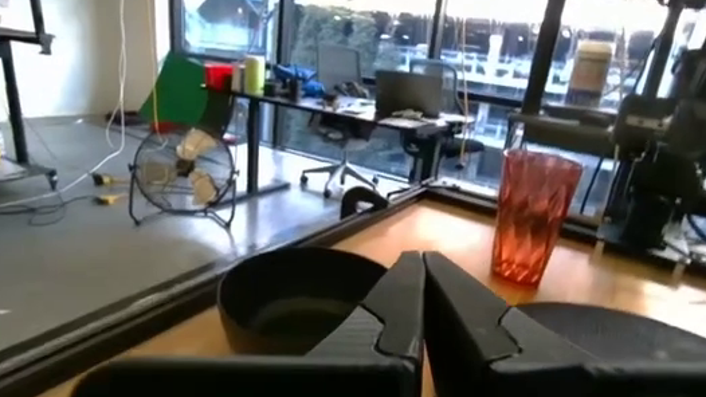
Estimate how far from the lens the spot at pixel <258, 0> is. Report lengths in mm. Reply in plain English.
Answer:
From where the picture was taken, the spot at pixel <258, 0> is about 4459 millimeters away.
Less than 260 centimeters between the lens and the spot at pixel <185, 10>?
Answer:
No.
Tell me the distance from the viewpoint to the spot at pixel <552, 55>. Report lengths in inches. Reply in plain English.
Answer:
The estimated depth of the spot at pixel <552, 55> from the camera is 42.4 inches.
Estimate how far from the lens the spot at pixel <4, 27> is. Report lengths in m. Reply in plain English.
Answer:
The spot at pixel <4, 27> has a depth from the camera of 2.884 meters.
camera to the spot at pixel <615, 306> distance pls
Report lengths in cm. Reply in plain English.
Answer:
Measured from the camera, the spot at pixel <615, 306> is 50.5 centimeters away.
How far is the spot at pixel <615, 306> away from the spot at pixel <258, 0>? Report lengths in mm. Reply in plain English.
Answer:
The segment joining the spot at pixel <615, 306> and the spot at pixel <258, 0> has a length of 4681 millimeters.
